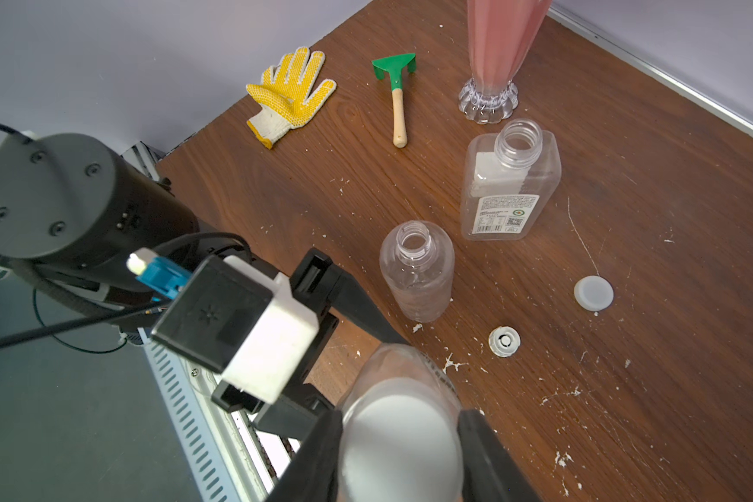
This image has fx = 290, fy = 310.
- breadth of the labelled square bottle at 508,189: 9.5 centimeters
- the flat cap at 592,292 est. width: 4.8 centimeters
- the slim bottle at 417,273 z-depth: 25.9 centimeters
- the labelled square bottle at 508,189 vs the ribbed cap at 503,342 farther: the ribbed cap
